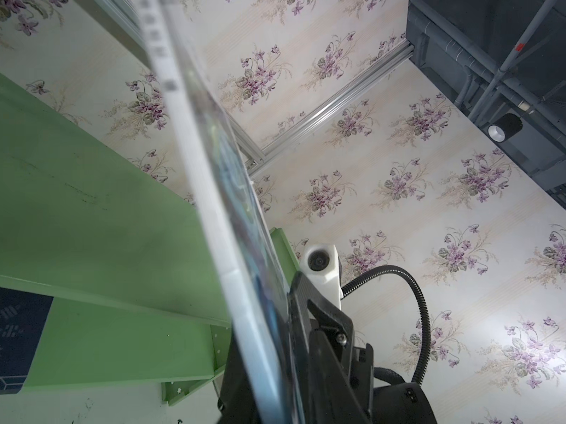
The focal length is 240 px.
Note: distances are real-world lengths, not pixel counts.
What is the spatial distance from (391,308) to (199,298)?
0.51 meters

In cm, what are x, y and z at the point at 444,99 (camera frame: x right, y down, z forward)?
(47.0, -30.6, 66.7)

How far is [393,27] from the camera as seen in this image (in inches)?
25.30

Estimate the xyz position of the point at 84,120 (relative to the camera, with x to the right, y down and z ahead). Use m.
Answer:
(-0.379, -0.164, 0.470)

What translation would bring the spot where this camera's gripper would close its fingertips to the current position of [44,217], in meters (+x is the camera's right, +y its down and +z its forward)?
(-0.185, -0.046, 0.095)

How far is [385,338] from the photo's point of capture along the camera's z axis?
0.60 m

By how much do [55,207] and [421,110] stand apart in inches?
31.94

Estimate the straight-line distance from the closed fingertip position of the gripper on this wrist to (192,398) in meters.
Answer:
0.60

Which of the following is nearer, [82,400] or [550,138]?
[82,400]

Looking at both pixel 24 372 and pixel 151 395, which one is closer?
pixel 24 372

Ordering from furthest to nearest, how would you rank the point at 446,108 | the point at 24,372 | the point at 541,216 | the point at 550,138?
the point at 550,138 > the point at 446,108 > the point at 541,216 > the point at 24,372

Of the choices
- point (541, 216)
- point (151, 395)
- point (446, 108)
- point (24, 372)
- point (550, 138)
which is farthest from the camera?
point (550, 138)

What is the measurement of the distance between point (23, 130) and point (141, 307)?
17.7cm

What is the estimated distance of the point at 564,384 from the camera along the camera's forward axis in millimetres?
473

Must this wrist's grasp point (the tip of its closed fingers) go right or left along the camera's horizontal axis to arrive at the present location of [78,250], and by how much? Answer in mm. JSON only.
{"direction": "left", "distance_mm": 167}

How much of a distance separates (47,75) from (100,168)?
0.891ft

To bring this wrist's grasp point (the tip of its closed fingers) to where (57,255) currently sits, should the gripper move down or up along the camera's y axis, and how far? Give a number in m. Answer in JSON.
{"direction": "up", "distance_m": 0.020}

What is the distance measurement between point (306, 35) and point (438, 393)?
0.84 metres

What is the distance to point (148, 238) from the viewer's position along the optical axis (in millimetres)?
274

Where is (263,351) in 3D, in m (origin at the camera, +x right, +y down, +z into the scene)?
(-0.005, 0.035, 0.065)

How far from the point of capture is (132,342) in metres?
0.36

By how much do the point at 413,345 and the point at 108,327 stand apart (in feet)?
2.07

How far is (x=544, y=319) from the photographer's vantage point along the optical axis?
0.51 m

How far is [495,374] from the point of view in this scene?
0.51 m

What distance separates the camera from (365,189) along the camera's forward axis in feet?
2.26

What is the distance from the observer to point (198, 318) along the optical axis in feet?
0.92

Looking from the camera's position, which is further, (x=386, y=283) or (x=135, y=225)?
(x=386, y=283)
